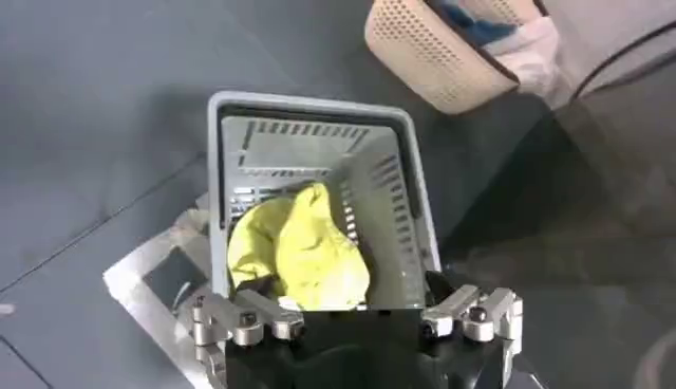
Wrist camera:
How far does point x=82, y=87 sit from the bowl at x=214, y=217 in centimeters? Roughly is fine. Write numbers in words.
can't see any bowl
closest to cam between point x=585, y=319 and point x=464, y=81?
point x=585, y=319
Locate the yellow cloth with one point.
x=300, y=248
